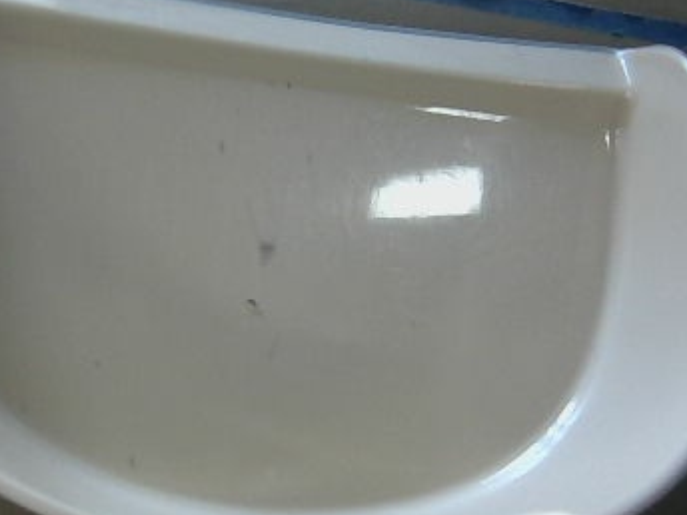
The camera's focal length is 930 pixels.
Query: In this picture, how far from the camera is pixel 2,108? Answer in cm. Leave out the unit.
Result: 24.7
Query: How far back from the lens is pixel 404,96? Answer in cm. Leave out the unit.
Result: 27.6
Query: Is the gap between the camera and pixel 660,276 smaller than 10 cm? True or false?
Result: false
